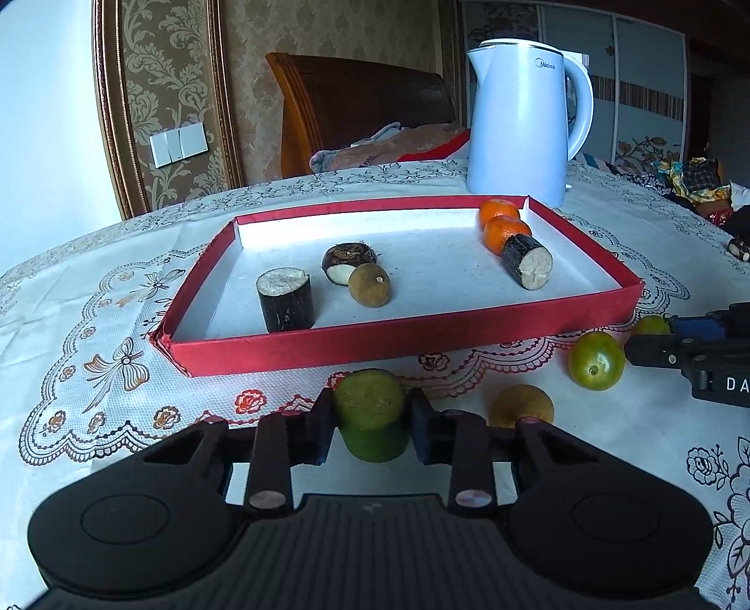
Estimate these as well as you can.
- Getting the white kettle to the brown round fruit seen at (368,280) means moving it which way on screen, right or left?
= left
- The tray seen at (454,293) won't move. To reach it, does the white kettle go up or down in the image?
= down
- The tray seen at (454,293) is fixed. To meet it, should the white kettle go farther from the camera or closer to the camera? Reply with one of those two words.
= closer
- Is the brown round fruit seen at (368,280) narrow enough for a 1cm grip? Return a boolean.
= false
